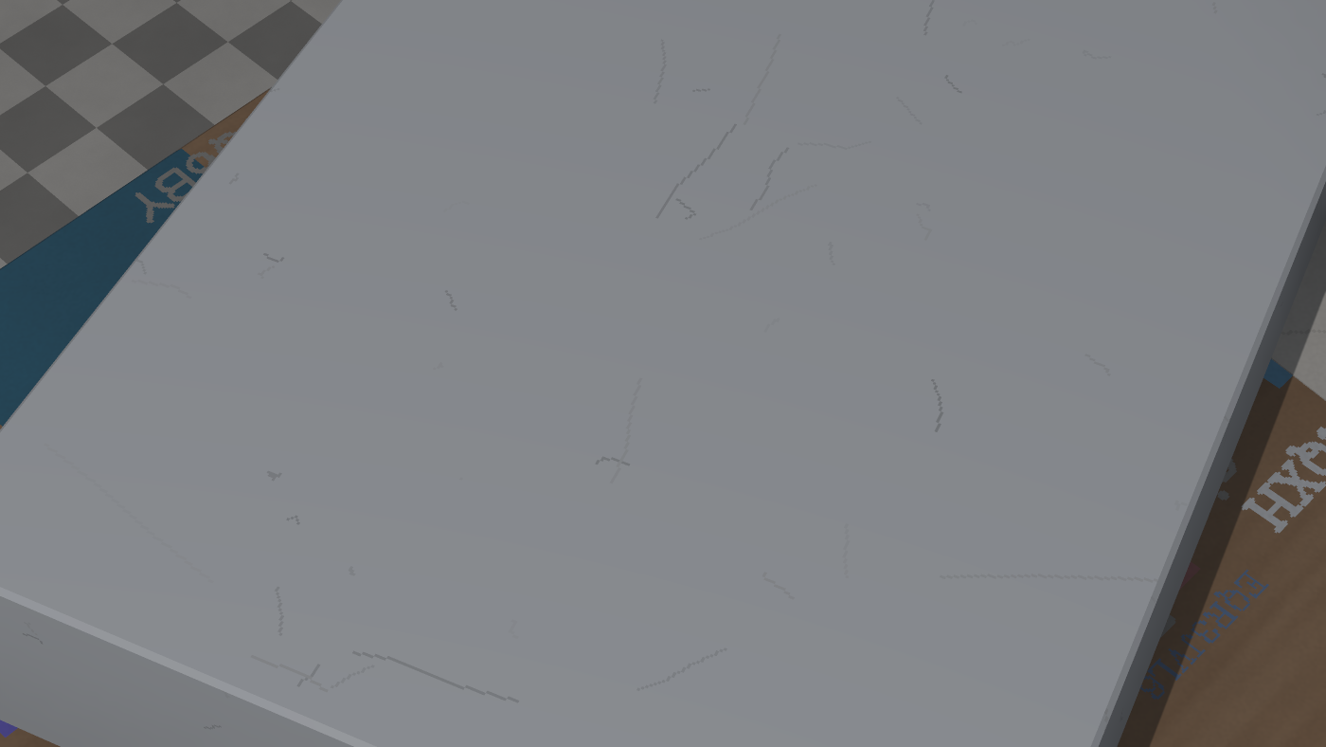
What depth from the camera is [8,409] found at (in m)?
0.373

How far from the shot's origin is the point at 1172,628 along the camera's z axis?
13.63 inches

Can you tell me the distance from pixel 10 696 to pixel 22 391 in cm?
6.3

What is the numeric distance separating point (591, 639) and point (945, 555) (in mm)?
47

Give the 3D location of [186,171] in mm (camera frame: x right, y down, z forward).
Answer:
(-81, -34, 404)

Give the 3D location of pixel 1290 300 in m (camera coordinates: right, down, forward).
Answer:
(0.098, -0.011, 0.370)

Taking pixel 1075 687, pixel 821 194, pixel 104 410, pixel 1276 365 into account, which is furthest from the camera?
pixel 1276 365

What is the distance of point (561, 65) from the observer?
14.18 inches

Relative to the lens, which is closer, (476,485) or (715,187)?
(476,485)

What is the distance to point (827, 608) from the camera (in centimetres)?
30.0

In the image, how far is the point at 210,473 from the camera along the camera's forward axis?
0.314m

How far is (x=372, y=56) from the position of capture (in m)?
0.362

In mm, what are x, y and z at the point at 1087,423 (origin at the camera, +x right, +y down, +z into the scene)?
(57, 7, 318)

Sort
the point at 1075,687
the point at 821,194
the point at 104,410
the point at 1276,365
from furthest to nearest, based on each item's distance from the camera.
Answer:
the point at 1276,365 → the point at 821,194 → the point at 104,410 → the point at 1075,687

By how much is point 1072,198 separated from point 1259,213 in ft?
0.087

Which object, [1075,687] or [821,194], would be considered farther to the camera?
[821,194]

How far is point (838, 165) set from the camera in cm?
34.7

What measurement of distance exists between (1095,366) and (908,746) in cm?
6.5

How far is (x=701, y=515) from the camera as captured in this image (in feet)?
1.014

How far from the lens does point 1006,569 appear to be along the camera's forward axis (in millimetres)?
303

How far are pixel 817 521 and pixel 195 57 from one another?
1320mm

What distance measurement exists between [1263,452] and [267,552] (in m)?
0.155
